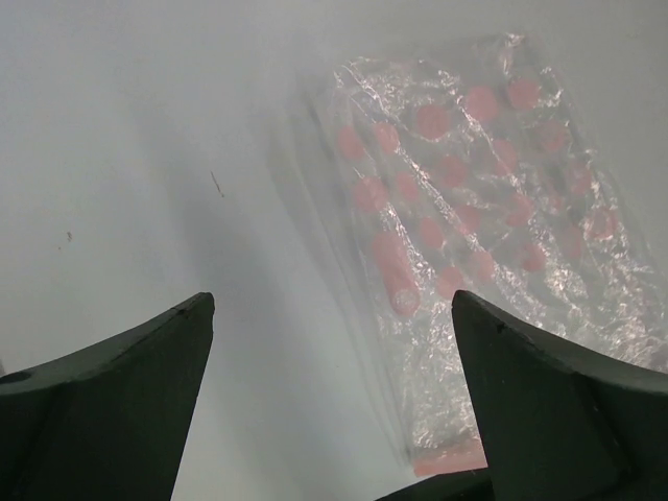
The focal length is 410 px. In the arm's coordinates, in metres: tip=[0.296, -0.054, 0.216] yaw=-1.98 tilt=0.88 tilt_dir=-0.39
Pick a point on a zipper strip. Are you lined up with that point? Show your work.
Zipper strip: at (449, 459)
Spot straight below the gripper: (339, 267)
Gap right in the image: about 0.096 m
Gap up in the image: about -0.172 m
Image right, in the arm's axes = (cos(yaw), sin(yaw)) = (cos(-1.98), sin(-1.98)) = (-0.398, -0.917)
Image up, in the arm's axes = (-sin(yaw), cos(yaw)) = (0.917, -0.398)
Move = gap right * image right + gap up * image up = 0.096 * (-0.398, -0.917) + (-0.172) * (0.917, -0.398) = (-0.196, -0.020) m
Goal = tip + move = (0.296, -0.054) + (-0.196, -0.020) = (0.100, -0.074) m
Distance to move = sqrt((-0.196)^2 + (-0.020)^2) = 0.197 m
Lined up (within 0.02 m)? 0.197 >= 0.02, so no
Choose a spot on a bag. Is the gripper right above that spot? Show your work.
Bag: at (480, 209)
Spot straight below the gripper: (339, 267)
Gap right in the image: about 0.121 m
Gap up in the image: about 0.048 m
Image right, in the arm's axes = (cos(yaw), sin(yaw)) = (cos(-1.98), sin(-1.98)) = (-0.398, -0.917)
Image up, in the arm's axes = (-sin(yaw), cos(yaw)) = (0.917, -0.398)
Move = gap right * image right + gap up * image up = 0.121 * (-0.398, -0.917) + 0.048 * (0.917, -0.398) = (-0.004, -0.130) m
Goal = tip + move = (0.296, -0.054) + (-0.004, -0.130) = (0.292, -0.184) m
Distance to move = sqrt((-0.004)^2 + (-0.130)^2) = 0.130 m
Lined up (within 0.02 m)? 0.130 >= 0.02, so no
